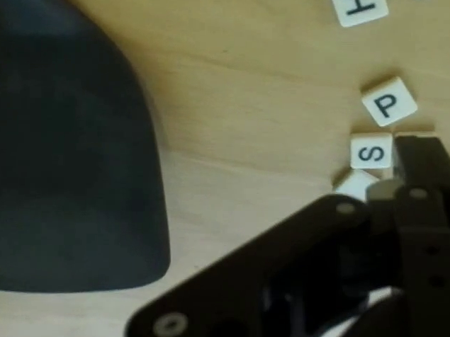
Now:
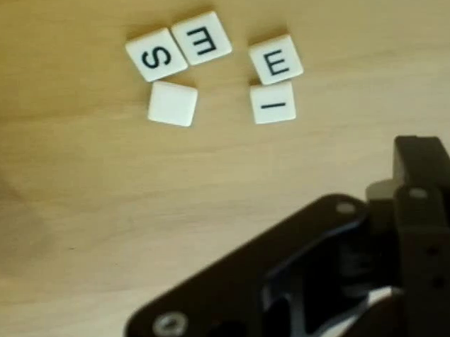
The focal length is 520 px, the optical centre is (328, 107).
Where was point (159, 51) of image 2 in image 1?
[375, 148]
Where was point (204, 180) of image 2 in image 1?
hidden
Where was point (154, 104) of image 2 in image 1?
[345, 185]
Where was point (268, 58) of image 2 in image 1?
out of view
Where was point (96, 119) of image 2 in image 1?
[286, 179]
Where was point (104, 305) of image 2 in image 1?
hidden
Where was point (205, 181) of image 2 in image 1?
hidden
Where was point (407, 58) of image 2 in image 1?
out of view
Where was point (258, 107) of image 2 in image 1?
hidden
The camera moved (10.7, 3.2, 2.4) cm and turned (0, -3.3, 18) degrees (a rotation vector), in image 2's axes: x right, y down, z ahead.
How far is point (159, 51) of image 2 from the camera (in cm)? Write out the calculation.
In image 1: (375, 148)
Lens distortion: small
Without the rotation = (375, 148) rotated by (0, 3.3, -18) degrees = (415, 127)
Disparity in x = 415 - 159 = 256 px
Pixels from centre = 415 - 328 = 87 px
Depth = (focal length · move right - pixels from centre · move ahead) / disparity = (520 · 10.7 - 87 · 2.4) / 256 = (5564 - 208.8) / 256 = 5355.2 / 256 = 20.9 cm
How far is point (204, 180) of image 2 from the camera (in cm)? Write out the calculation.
In image 1: hidden, so can't triangulate
Depth ≈ 25.7 cm
